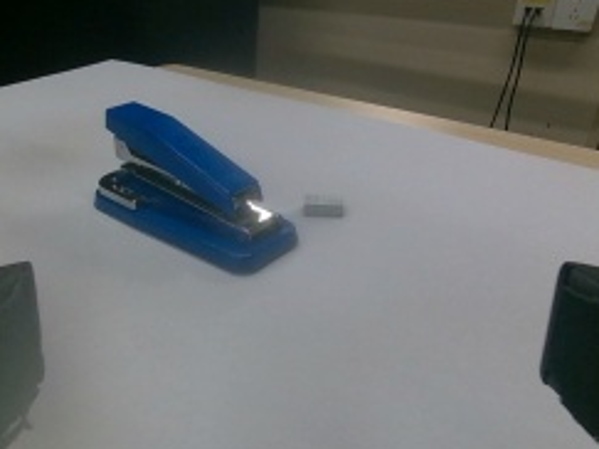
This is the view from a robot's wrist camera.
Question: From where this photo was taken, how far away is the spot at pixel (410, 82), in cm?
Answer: 156.4 centimeters

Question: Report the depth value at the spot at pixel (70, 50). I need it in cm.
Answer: 88.5 centimeters

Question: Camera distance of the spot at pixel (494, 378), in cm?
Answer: 21.7 centimeters

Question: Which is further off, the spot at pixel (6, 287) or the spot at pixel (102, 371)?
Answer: the spot at pixel (102, 371)

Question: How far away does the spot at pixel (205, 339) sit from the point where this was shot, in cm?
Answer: 23.0 centimeters

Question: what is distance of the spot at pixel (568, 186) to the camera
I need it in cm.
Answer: 37.7 centimeters

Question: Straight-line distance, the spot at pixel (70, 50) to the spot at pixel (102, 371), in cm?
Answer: 82.4 centimeters

